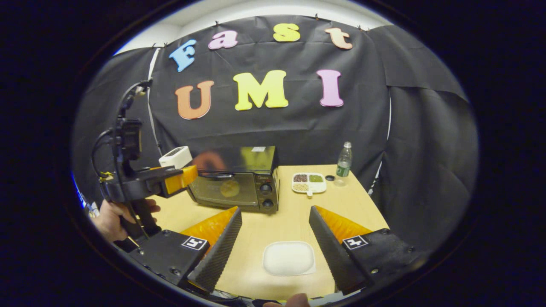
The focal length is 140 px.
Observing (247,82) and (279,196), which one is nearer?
(279,196)

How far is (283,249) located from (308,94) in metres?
0.899

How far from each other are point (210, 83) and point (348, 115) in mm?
963

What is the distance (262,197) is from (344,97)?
2.729 ft

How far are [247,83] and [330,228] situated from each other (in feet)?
3.035

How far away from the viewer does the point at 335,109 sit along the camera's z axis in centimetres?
77.2

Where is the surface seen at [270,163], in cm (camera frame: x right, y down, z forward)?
(-0.9, 2.3, 42.9)

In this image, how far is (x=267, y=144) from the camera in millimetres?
898

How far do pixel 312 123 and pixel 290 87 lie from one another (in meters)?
0.307

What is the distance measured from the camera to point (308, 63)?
26.33 inches

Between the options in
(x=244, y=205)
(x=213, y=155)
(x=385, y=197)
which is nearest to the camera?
(x=244, y=205)

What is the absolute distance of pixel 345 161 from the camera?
0.513m

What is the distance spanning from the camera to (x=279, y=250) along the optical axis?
11.93 inches

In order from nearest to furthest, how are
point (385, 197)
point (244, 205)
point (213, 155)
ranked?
point (244, 205) < point (213, 155) < point (385, 197)

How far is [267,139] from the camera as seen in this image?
884mm

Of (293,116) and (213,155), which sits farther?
(293,116)

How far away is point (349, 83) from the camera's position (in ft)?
2.225

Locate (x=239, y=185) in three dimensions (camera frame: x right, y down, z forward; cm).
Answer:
(-10.7, 10.3, 41.1)

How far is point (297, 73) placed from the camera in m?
0.713

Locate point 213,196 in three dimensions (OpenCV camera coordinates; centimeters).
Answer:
(-21.9, 16.7, 44.7)

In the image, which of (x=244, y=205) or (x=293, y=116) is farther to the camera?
(x=293, y=116)

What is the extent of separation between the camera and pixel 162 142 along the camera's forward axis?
833 millimetres

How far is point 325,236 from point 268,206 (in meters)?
0.359
